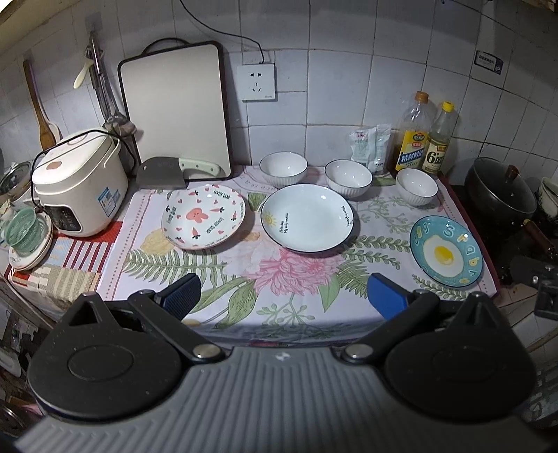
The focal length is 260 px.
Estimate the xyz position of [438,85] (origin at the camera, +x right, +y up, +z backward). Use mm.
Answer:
(424, 347, -541)

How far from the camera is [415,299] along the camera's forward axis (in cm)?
9.3

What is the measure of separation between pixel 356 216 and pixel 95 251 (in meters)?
0.664

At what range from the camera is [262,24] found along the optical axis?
0.460 m

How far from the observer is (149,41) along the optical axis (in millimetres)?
459

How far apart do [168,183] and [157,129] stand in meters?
0.154

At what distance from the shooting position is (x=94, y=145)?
501mm

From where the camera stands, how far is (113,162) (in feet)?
1.855

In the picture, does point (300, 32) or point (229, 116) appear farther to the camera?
point (229, 116)

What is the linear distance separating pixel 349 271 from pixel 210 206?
362 mm

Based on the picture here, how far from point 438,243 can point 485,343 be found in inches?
22.75

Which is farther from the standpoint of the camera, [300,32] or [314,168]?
[314,168]

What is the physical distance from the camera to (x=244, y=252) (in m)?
0.540

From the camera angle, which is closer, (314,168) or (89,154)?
(89,154)

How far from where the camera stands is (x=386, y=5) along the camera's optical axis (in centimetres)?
40.7

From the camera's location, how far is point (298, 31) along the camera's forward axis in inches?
18.65

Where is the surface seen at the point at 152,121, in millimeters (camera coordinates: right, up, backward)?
(-336, 243, -588)

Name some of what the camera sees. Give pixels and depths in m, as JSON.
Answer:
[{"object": "pink bunny plate", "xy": [203, 216], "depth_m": 0.606}]
